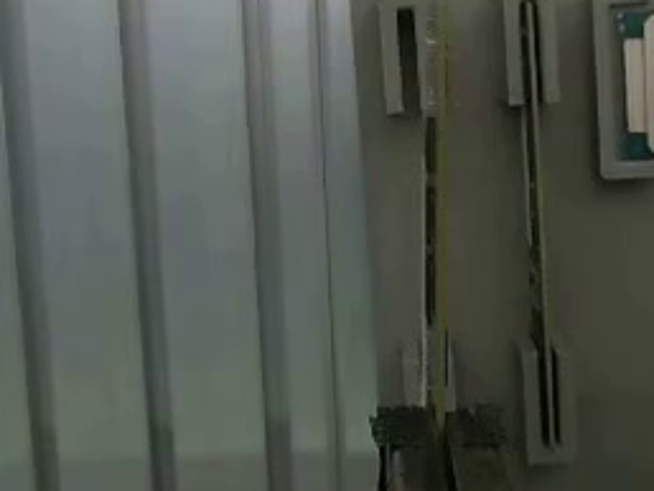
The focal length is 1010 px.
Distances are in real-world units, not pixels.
The segment joining the point at (181, 451) and the point at (522, 258) has a length of 0.13 m.
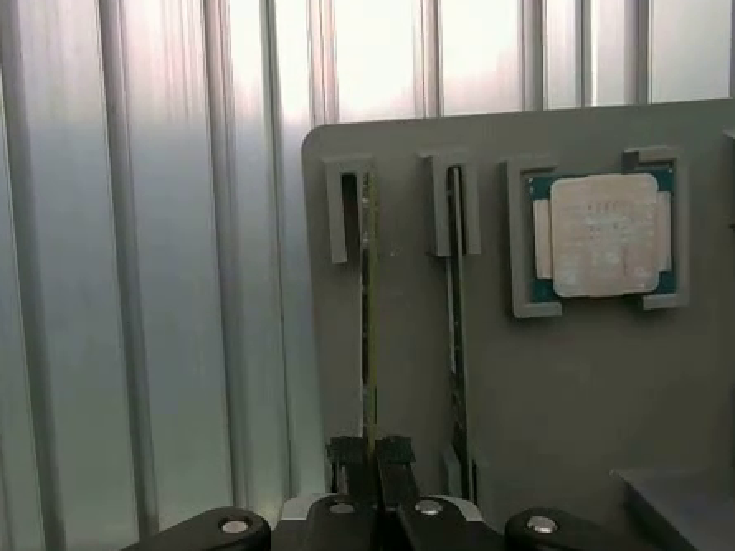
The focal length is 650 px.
The segment joining the point at (415, 370) and the point at (580, 350) has a length of 0.06 m.
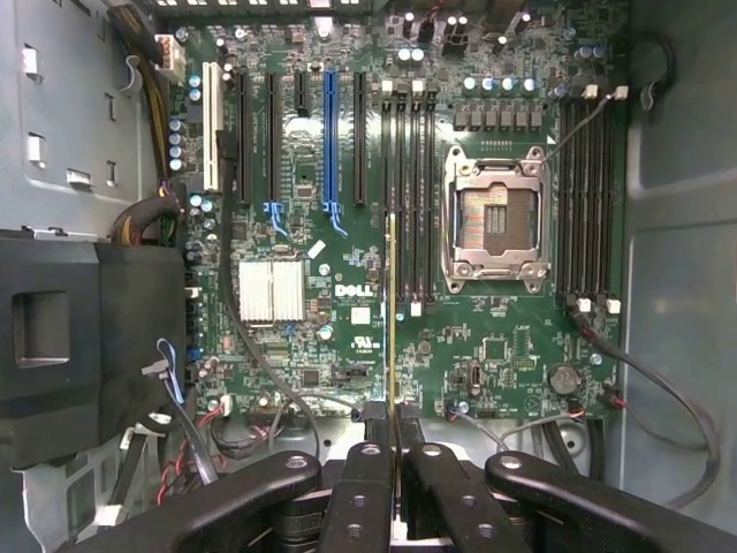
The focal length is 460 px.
The segment joining the point at (690, 316) and the motherboard at (344, 346) has a length of 0.22 m.
